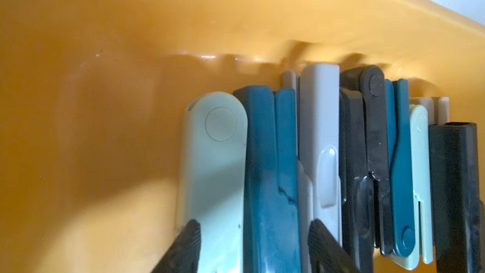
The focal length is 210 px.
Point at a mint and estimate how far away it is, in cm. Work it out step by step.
Pixel: (215, 155)
Edge pixels: (178, 195), (243, 197)
Apparent size = √((243 - 178)² + (197 - 195)²) = 65 px
Real size ≈ 3.3 cm
Depth = focal length · real size / apparent size = 210 · 3.3 / 65 = 10.7 cm
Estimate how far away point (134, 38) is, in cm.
10.7
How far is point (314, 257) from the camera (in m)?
0.088
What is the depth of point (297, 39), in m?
0.133
